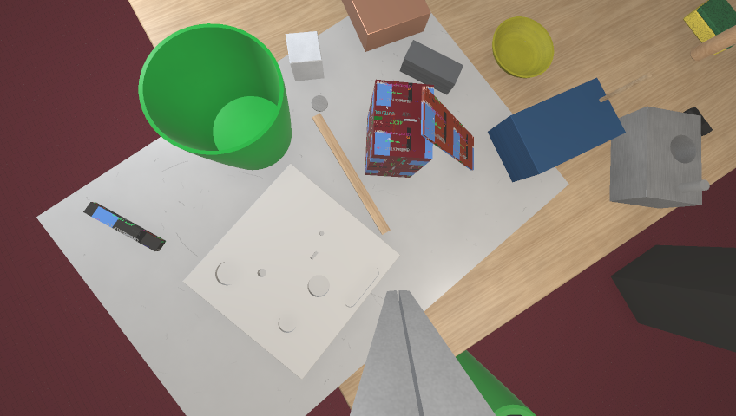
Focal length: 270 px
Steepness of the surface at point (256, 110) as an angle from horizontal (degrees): 0 deg
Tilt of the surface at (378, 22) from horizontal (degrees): 0 deg
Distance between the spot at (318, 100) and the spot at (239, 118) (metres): 0.114 m
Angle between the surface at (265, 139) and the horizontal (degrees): 87 deg
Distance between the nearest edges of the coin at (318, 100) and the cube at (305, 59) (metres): 0.026 m
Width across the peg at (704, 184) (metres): 0.015 m
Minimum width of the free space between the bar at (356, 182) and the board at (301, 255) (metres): 0.006 m
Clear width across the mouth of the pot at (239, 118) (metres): 0.129 m
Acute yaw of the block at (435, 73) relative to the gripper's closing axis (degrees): 27 deg
